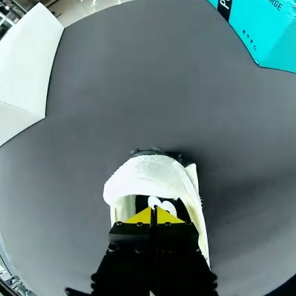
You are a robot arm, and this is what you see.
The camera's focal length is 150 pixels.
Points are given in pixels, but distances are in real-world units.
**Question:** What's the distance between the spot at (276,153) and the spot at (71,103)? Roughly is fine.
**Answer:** 34cm.

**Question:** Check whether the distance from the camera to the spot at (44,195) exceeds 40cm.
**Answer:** No.

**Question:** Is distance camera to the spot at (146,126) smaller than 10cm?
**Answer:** No.

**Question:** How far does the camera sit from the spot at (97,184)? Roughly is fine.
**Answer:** 20cm.

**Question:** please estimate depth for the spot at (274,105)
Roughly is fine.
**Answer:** 16cm.

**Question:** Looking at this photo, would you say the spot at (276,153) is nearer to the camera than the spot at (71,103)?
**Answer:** Yes.

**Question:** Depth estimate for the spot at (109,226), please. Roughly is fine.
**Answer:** 19cm.

